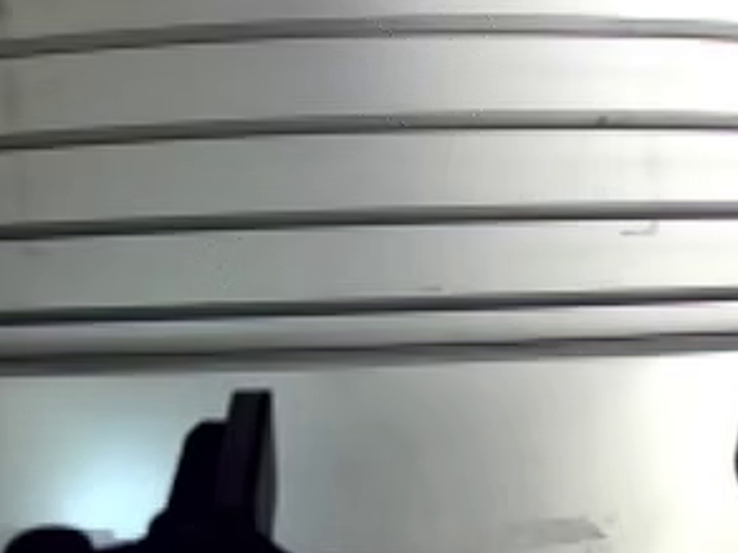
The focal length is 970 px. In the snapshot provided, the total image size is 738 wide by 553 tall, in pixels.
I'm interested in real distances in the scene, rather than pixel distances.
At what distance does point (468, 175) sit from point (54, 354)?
25.1 cm

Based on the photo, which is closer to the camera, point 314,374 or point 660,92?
point 660,92

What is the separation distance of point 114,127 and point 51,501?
0.228 m

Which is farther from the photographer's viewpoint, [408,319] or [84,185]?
[408,319]

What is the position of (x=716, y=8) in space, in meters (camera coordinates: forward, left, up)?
(0.480, -0.185, 0.143)

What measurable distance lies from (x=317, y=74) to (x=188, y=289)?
13.5 centimetres

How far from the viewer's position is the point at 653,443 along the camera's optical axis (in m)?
0.556

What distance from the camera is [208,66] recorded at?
1.578 feet

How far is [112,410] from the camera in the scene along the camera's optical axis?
0.529 metres

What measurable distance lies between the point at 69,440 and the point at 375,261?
8.00 inches

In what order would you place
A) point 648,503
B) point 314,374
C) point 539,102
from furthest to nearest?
point 648,503 → point 314,374 → point 539,102

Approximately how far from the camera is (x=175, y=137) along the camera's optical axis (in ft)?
1.626

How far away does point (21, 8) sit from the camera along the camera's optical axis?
465mm

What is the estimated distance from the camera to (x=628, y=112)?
502 millimetres

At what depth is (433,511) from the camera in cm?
56.4

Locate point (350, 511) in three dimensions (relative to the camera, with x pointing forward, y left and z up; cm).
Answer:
(56.1, 1.1, -13.8)

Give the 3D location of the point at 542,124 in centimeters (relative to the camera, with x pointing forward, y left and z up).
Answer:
(50.2, -9.1, 8.0)

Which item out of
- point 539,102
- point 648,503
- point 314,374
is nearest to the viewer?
point 539,102

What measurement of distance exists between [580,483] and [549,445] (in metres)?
0.034

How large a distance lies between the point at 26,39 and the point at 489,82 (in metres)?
0.242

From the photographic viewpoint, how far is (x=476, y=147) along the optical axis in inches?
19.75

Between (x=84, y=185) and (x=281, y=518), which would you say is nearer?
(x=84, y=185)

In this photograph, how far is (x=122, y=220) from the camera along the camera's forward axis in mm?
510
